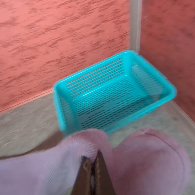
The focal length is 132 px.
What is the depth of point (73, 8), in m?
0.46
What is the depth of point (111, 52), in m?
0.64
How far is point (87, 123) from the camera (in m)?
0.49
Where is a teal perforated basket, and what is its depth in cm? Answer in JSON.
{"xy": [94, 74], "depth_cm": 54.0}
